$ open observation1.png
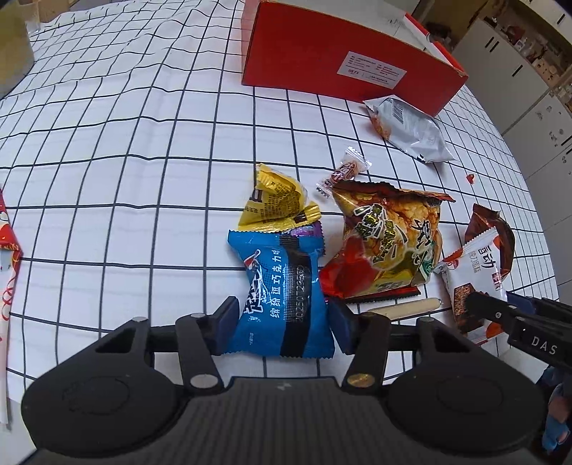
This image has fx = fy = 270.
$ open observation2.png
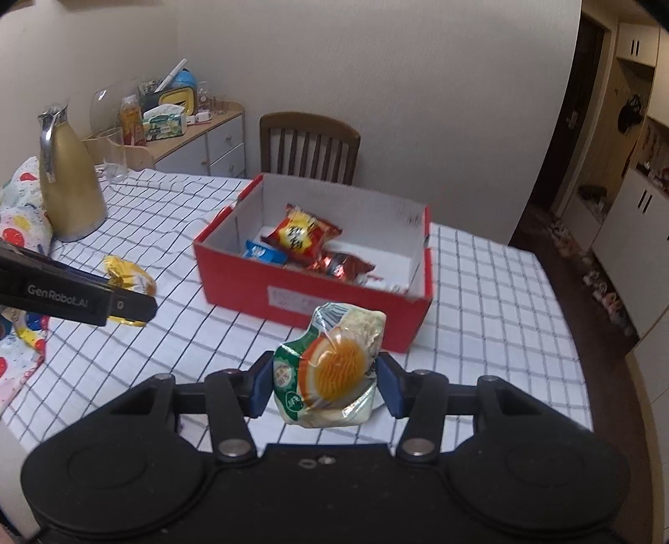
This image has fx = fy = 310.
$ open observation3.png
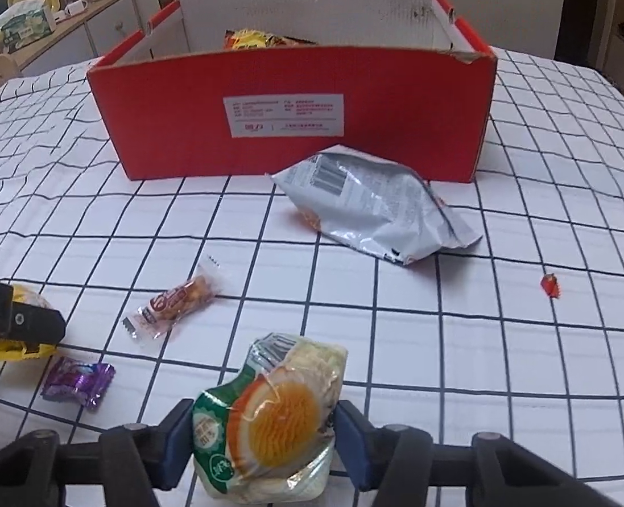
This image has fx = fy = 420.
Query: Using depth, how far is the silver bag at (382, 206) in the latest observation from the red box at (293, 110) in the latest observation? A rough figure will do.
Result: About 9 centimetres
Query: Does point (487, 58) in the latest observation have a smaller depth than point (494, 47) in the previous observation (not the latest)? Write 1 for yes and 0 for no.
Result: 1
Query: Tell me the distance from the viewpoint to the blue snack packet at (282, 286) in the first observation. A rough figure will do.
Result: About 15 centimetres
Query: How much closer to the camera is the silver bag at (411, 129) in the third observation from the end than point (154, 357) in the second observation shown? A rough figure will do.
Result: 7 centimetres
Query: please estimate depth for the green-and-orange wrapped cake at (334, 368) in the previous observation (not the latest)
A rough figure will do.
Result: About 12 centimetres
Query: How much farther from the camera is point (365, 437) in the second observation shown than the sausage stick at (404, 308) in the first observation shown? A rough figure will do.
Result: 11 centimetres
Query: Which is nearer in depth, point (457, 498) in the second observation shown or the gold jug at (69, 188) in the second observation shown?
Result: Point (457, 498) in the second observation shown
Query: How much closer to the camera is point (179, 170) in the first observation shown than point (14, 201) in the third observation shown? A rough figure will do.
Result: 13 centimetres
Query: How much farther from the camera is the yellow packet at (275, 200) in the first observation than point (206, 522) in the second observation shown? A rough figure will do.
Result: 14 centimetres
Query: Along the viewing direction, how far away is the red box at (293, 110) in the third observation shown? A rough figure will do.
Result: About 27 centimetres
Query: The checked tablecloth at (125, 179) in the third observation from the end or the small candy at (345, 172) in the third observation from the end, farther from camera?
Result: The small candy
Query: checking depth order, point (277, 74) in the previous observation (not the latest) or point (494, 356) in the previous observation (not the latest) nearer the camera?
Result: Point (494, 356) in the previous observation (not the latest)
